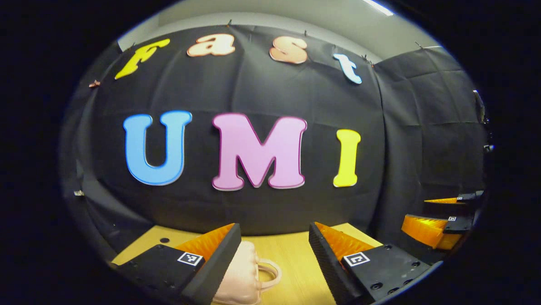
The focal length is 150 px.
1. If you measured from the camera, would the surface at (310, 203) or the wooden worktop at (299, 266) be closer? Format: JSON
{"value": "wooden worktop at (299, 266)"}
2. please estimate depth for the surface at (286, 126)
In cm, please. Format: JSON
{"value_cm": 54.3}
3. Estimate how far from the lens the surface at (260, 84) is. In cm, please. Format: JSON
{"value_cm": 52.2}
